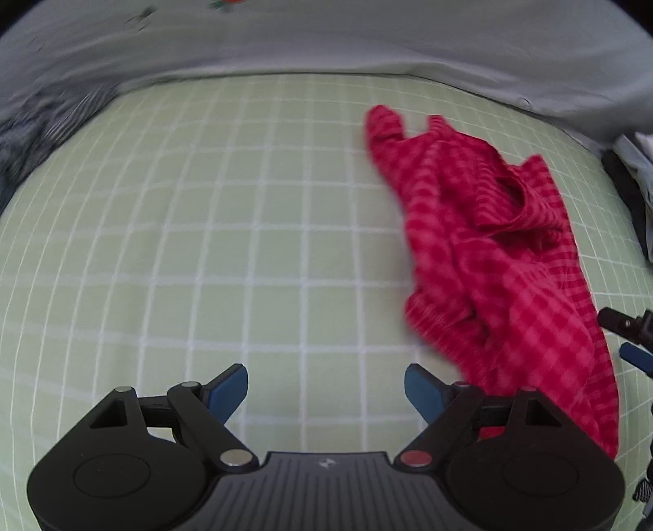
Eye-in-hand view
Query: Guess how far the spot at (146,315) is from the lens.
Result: 17.4 cm
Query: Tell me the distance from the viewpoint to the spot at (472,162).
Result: 24.5 cm
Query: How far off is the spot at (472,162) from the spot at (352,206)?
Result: 12.9 cm
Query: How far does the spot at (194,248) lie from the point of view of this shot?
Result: 19.9 cm
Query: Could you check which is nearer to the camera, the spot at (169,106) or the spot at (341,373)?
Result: the spot at (341,373)
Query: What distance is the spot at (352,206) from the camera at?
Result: 23.5 cm
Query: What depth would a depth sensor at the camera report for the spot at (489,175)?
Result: 23.0 cm
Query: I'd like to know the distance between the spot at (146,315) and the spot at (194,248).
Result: 6.1 cm
